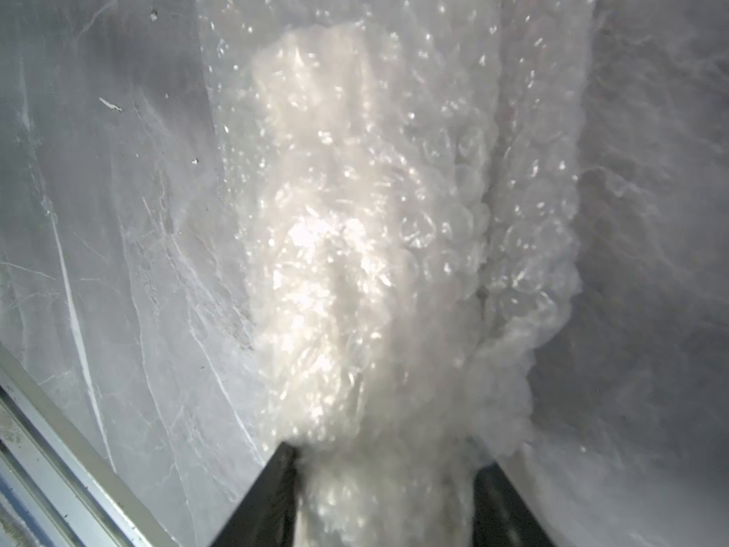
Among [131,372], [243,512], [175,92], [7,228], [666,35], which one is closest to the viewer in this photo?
[243,512]

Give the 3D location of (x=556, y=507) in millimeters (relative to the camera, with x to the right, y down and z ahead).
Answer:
(66, 75, 115)

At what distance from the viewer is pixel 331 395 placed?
80 mm

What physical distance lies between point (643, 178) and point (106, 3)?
23.8 cm

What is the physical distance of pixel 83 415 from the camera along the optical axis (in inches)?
7.53

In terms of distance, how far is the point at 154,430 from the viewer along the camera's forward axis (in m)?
0.174

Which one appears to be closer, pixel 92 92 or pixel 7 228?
pixel 92 92

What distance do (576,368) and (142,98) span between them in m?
0.210

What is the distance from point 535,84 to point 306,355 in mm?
100

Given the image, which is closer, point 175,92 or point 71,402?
point 175,92

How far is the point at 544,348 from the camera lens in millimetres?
111

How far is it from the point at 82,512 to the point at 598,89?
1.013 ft

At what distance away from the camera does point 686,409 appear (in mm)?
101

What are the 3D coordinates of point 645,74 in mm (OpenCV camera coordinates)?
(84, -55, 96)

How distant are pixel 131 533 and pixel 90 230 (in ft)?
0.501

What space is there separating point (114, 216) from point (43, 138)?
0.063 metres

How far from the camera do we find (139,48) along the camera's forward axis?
156mm

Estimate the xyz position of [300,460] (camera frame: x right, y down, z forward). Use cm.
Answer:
(-1.5, 4.2, 8.1)

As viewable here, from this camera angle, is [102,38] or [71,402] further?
[71,402]

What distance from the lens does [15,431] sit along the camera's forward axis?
0.209m

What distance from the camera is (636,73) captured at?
9.7 cm

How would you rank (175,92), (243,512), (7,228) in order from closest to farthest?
(243,512) → (175,92) → (7,228)

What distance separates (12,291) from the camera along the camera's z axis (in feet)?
0.658
